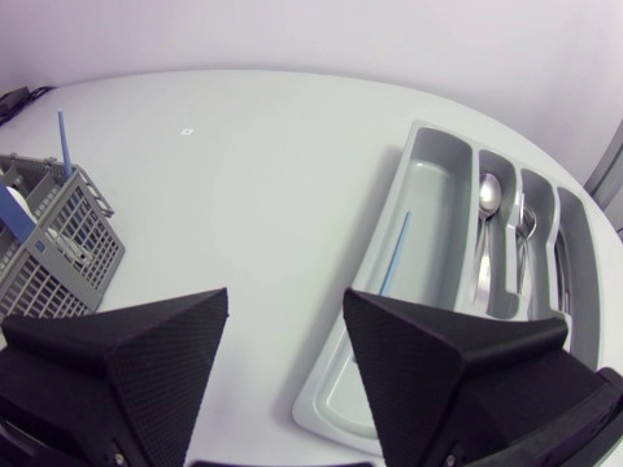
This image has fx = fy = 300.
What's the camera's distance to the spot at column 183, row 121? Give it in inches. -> Roughly 17.1 inches.
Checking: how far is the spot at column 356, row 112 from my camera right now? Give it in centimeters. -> 46.0 centimeters or so.
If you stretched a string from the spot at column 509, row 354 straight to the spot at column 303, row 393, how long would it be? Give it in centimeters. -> It comes to 16.3 centimeters.
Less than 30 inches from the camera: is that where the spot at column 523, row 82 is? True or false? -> True
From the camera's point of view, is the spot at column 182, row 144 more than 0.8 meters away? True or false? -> False
